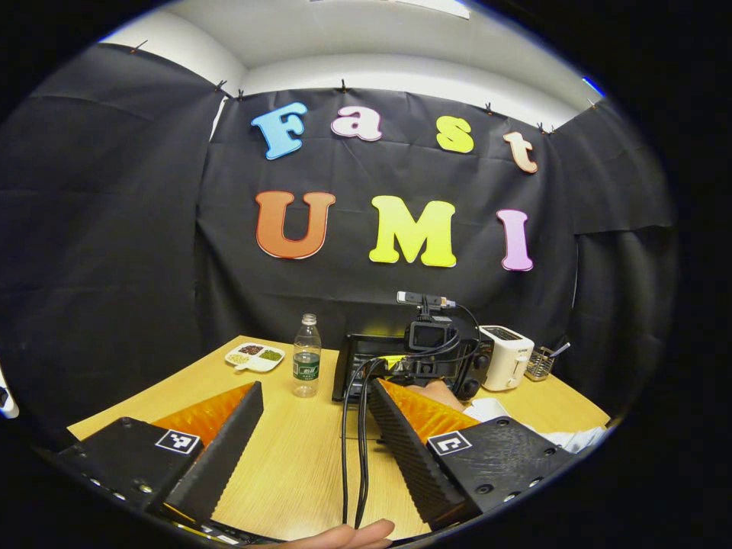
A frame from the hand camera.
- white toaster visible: yes
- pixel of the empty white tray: empty white tray not visible
